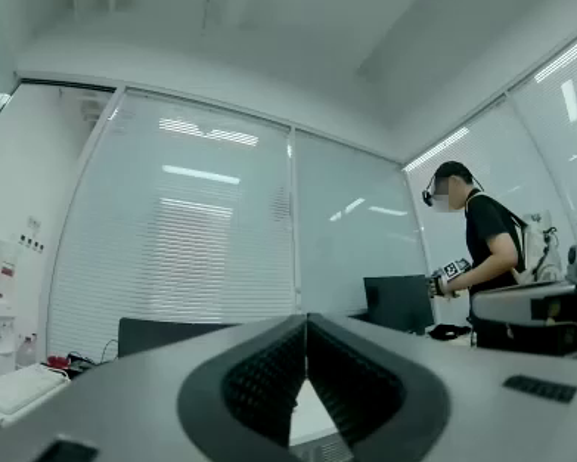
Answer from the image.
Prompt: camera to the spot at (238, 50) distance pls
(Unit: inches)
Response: The spot at (238, 50) sits about 61.9 inches away.

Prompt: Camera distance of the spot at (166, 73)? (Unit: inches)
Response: 49.0 inches or so.

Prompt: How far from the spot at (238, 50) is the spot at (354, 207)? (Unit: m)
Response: Close to 1.683 metres.

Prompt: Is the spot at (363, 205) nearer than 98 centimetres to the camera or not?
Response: No

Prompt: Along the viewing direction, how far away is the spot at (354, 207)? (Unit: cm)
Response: Its depth is about 155.2 centimetres.

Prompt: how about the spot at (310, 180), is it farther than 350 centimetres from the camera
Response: No

